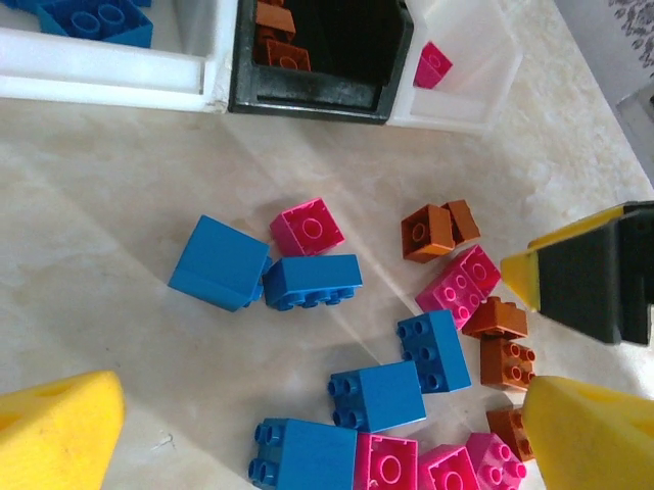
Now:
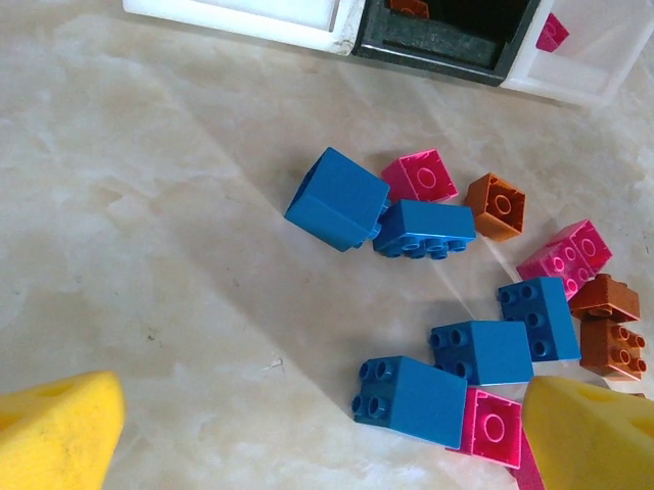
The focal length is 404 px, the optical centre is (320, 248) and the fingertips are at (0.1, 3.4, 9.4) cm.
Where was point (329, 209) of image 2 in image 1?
[204, 280]
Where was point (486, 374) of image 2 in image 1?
[376, 419]
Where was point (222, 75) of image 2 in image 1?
[92, 142]
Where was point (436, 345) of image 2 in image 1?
[333, 393]
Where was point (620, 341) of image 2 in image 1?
[512, 358]
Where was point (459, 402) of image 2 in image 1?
[349, 454]
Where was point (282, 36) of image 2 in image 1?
[150, 102]
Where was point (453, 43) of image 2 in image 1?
[331, 91]
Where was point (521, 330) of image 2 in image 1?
[410, 369]
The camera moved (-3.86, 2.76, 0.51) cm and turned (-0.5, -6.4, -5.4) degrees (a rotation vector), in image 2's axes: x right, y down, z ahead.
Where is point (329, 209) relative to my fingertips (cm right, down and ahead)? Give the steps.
Match in image 1: (204, 280)
Lens distortion: small
With the camera's turn undone = (204, 280) rotated by (0.5, 6.4, 5.4) degrees = (249, 267)
Disparity in x = 249 − 329 = -80 px
Pixels from centre = 249 − 320 = -71 px
Depth = (focal length × move right − pixels from centre × move ahead) ÷ disparity = (404 × (-3.86) − (-71) × 0.51) ÷ (-80) = (-1559.44 − (-36.21)) ÷ (-80) = -1523.23 ÷ (-80) = 19.0 cm
Right of the camera = (x − centre x) × depth ÷ focal length = (329 − 320) × 19.0 ÷ 404 = 0.4 cm
Down from the camera = (y − centre y) × depth ÷ focal length = (209 − 248) × 19.0 ÷ 404 = -1.8 cm
From the fingertips = (right, down, depth) − fingertips = (0.4, -1.8, 19.0) − (0.1, 3.4, 9.4) = (0.3, -5.2, 9.6) cm
Between the fingers? no
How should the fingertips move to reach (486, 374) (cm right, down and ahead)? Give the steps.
Match in image 1: (376, 419)
Lens distortion: small
With the camera's turn undone = (376, 419) rotated by (0.5, 6.4, 5.4) degrees = (406, 425)
Disparity in x = 406 − 486 = -80 px
Pixels from centre = 406 − 320 = 86 px
Depth = (focal length × move right − pixels from centre × move ahead) ÷ disparity = (404 × (-3.86) − 86 × 0.51) ÷ (-80) = (-1559.44 − 43.86) ÷ (-80) = -1603.3 ÷ (-80) = 20.0 cm
Right of the camera = (x − centre x) × depth ÷ focal length = (486 − 320) × 20.0 ÷ 404 = 8.2 cm
Down from the camera = (y − centre y) × depth ÷ focal length = (374 − 248) × 20.0 ÷ 404 = 6.2 cm
From the fingertips = (right, down, depth) − fingertips = (8.2, 6.2, 20.0) − (0.1, 3.4, 9.4) = (8.1, 2.8, 10.6) cm
Between the fingers? no
